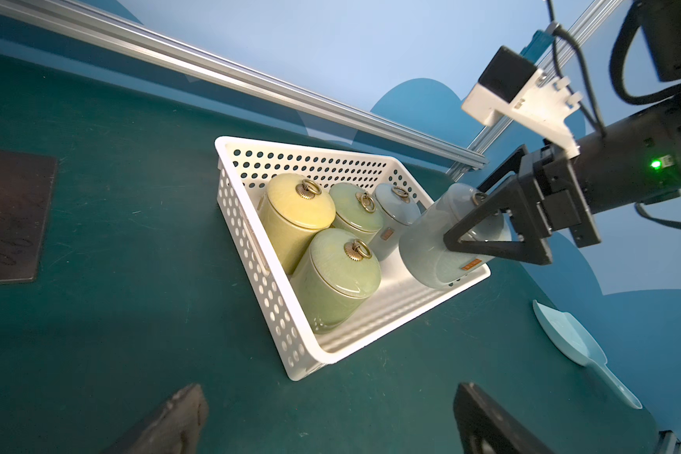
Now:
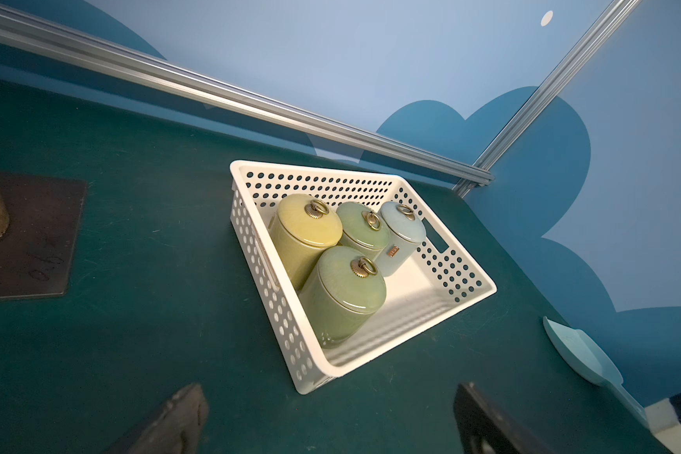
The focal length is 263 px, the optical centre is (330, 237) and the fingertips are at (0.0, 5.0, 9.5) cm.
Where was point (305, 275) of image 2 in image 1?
[297, 259]
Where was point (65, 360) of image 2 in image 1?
[38, 350]
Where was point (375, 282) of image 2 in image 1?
[369, 266]
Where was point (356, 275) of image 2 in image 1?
[349, 258]
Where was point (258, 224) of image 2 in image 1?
[246, 205]
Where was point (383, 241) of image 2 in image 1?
[377, 224]
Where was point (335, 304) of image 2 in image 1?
[328, 288]
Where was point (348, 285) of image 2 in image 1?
[342, 268]
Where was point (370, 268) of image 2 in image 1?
[364, 252]
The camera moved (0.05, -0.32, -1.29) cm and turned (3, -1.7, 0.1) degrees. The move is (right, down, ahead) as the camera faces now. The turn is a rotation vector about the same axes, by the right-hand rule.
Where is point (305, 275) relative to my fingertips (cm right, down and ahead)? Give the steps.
Same point in image 1: (297, 259)
Lens distortion: small
Corrected for the turn = (297, 259) rotated by (-3, 1.7, -0.1) degrees = (305, 273)
Parallax in y = 273 - 275 = -2 px, too small to triangulate
Depth by eye ≈ 30.4 cm
Right of the camera ≈ -2.8 cm
Down from the camera ≈ 4.1 cm
Offset = (right, down, depth) - fingertips = (-2.8, 4.1, 30.4) - (0.0, 5.0, 9.5) = (-2.8, -0.9, 20.9) cm
Would the fingertips close on that exact spot? no
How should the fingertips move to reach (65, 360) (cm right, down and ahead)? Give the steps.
Same point in image 1: (38, 350)
Lens distortion: small
Corrected for the turn = (38, 350) rotated by (-3, 1.7, -0.1) degrees = (48, 363)
Parallax in x = 48 - 65 = -17 px
Pixels from centre = 48 - 330 = -282 px
Depth = (focal length × move right - pixels from centre × move ahead) / parallax = (263 × 0.05 - (-282) × (-1.29)) / (-17) = (13.15 - 363.78) / (-17) = -350.63 / (-17) = 20.6 cm
Right of the camera ≈ -20.8 cm
Down from the camera ≈ 8.9 cm
Offset = (right, down, depth) - fingertips = (-20.8, 8.9, 20.6) - (0.0, 5.0, 9.5) = (-20.8, 3.9, 11.1) cm
Would the fingertips close on that exact spot? no
